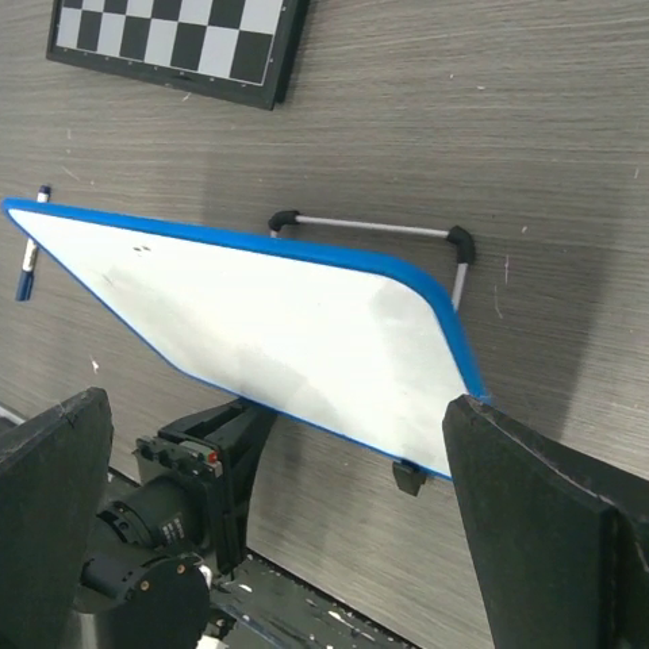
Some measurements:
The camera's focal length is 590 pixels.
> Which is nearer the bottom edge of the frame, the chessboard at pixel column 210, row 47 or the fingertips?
the fingertips
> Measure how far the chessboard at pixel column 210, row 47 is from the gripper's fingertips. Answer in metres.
0.396
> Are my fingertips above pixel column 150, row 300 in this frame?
no
